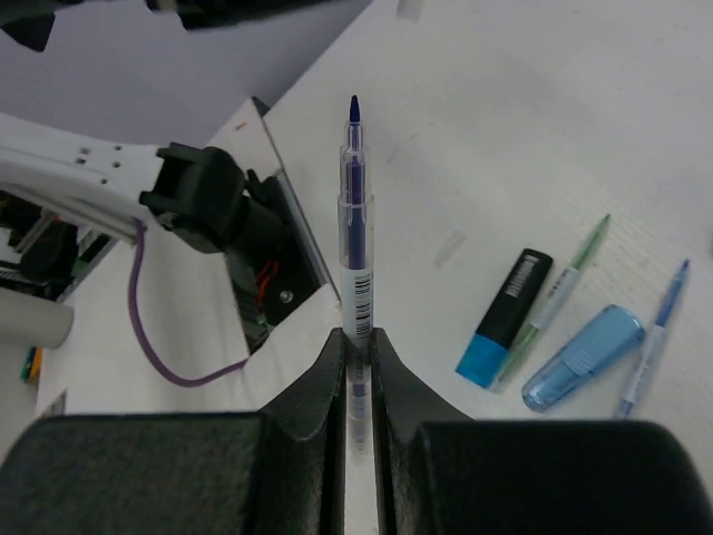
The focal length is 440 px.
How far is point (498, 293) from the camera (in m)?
0.320
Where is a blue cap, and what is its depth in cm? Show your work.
Pixel: (484, 357)
Edge pixels: (471, 380), (493, 341)
Span in the image = √((493 − 471)² + (380 − 341)²) = 45 px
Physical span ≈ 3.1 cm
Depth = focal length × physical span ÷ span in the image = 440 × 3.1 ÷ 45 = 30.3 cm
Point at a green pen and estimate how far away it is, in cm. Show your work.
Pixel: (568, 279)
Edge pixels: (499, 382), (610, 216)
Span in the image = √((610 − 499)² + (382 − 216)²) = 200 px
Physical span ≈ 13.9 cm
Depth = focal length × physical span ÷ span in the image = 440 × 13.9 ÷ 200 = 30.6 cm
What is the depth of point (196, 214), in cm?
38.5
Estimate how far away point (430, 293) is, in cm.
36.6
